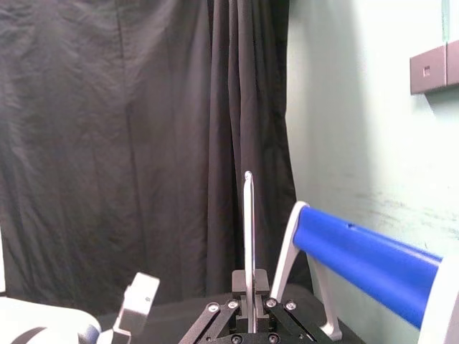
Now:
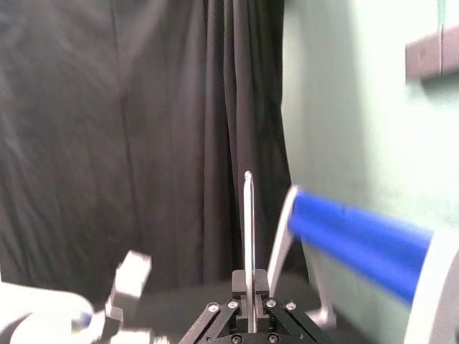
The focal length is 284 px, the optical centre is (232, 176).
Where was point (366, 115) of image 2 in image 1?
[370, 125]
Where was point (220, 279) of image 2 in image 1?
[224, 288]
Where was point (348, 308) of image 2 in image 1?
[353, 319]
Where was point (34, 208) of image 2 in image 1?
[39, 216]
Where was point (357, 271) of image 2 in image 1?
[363, 291]
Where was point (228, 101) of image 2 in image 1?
[232, 111]
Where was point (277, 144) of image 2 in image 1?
[281, 154]
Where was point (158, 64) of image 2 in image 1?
[163, 74]
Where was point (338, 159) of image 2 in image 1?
[342, 169]
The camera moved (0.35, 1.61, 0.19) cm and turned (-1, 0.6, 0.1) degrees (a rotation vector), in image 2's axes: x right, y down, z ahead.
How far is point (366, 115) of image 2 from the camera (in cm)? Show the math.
Same point in image 1: (370, 125)
Lens distortion: small
Without the rotation = (370, 125) rotated by (1, -0.6, -0.1) degrees = (367, 120)
Parallax in y = 120 − 115 = 5 px, too small to triangulate
Estimated depth ≈ 83.4 cm
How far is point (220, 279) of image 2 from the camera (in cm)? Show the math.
Same point in image 1: (224, 288)
Lens distortion: small
Without the rotation = (224, 288) rotated by (1, -0.6, -0.1) degrees = (221, 282)
Parallax in y = 282 − 279 = 3 px, too small to triangulate
Estimated depth ≈ 106.0 cm
